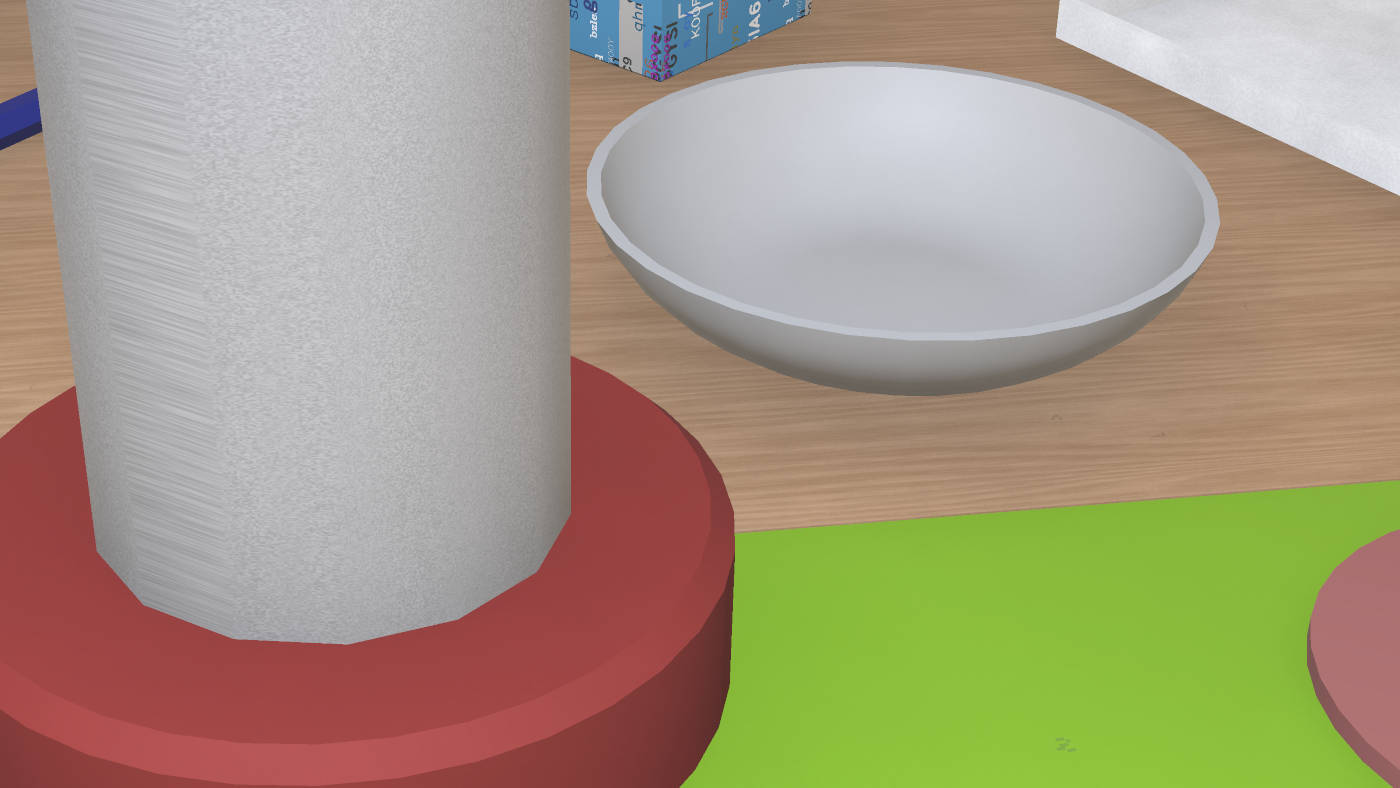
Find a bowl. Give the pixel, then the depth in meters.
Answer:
(901, 222), 0.533 meters

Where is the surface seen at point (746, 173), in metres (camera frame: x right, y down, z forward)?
(0.011, -0.050, 0.532)

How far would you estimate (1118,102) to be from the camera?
23.85 inches

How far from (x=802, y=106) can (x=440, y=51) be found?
24.5 centimetres

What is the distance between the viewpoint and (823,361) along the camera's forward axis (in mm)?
443

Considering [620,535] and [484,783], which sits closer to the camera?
[484,783]

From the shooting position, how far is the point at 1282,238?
0.542 m

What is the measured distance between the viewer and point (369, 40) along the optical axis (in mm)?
298

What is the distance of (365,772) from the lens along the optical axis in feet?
1.062

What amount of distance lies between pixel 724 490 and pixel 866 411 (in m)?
0.089

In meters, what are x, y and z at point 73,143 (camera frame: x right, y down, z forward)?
(-0.084, -0.034, 0.316)

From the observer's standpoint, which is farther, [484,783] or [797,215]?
[797,215]

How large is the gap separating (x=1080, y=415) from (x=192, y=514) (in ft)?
0.663

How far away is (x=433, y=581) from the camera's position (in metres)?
0.344

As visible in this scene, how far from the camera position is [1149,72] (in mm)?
618

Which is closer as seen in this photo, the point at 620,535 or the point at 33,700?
the point at 33,700

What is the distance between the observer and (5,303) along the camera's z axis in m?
0.500

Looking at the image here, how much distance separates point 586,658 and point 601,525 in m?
0.034
